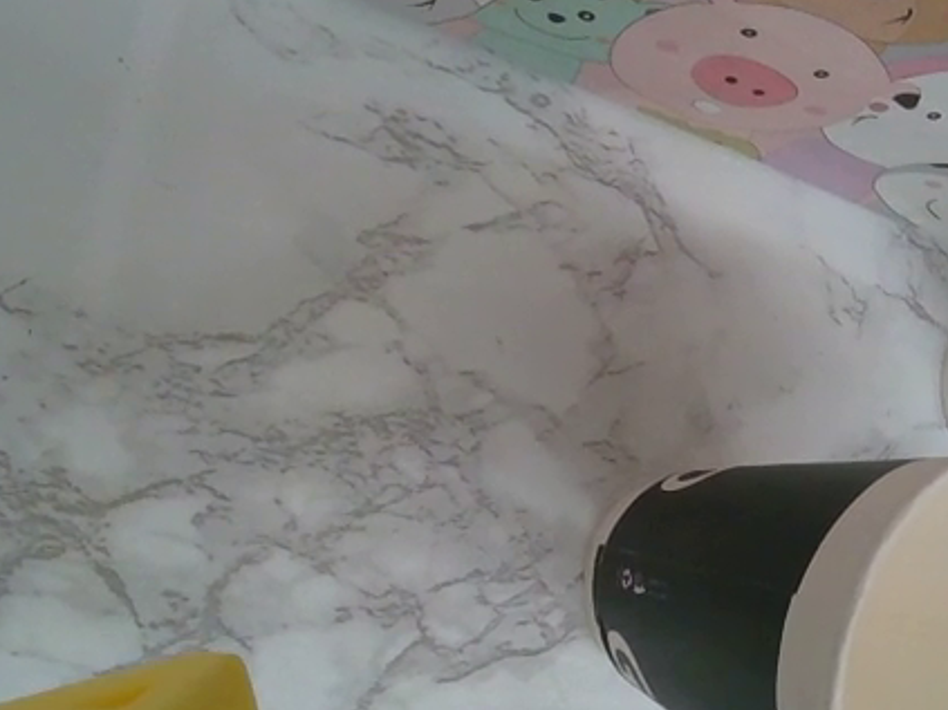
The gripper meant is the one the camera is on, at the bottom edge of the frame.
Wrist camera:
> Going 0.051 m along the direction the fingers point: short of the single cup at pixel (850, 664) still?
a. Yes
b. No
b.
> what's the side-to-side gap from the fingers to the single cup at pixel (850, 664)
a. right by 0.039 m
b. left by 0.039 m
a.
